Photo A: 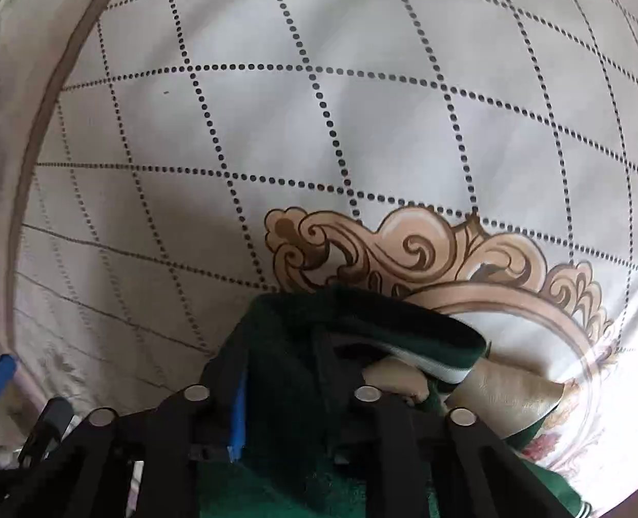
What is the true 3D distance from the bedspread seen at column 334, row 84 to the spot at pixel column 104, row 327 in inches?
About 8 in.

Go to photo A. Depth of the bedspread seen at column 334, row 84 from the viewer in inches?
About 5 in.

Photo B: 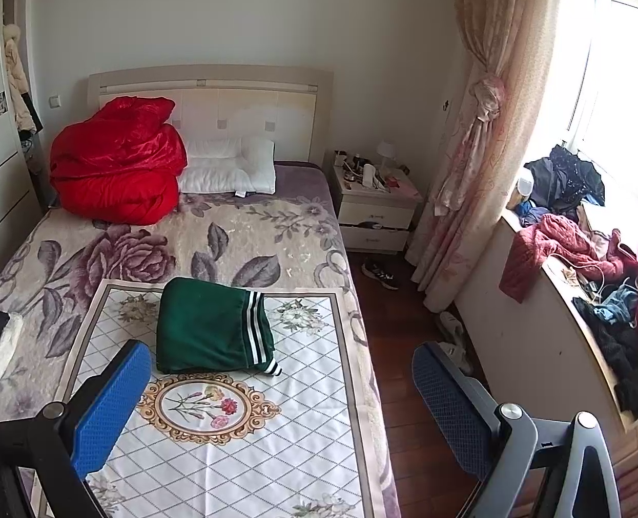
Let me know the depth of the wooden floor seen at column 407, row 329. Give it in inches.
About 70 in.

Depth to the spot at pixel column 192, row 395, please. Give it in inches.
About 32 in.

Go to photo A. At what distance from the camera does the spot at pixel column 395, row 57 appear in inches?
About 4 in.

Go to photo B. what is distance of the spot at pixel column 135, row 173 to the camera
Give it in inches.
About 50 in.

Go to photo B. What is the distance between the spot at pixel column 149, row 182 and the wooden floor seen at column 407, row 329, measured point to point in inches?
About 62 in.

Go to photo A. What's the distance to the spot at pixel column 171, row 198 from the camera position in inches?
About 6 in.

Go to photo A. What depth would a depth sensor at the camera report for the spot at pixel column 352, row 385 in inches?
About 3 in.

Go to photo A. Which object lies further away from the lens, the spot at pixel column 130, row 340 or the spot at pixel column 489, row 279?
The spot at pixel column 130, row 340.

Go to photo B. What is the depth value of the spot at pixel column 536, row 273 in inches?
About 50 in.

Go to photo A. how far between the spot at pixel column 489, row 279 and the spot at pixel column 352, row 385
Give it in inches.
About 4 in.

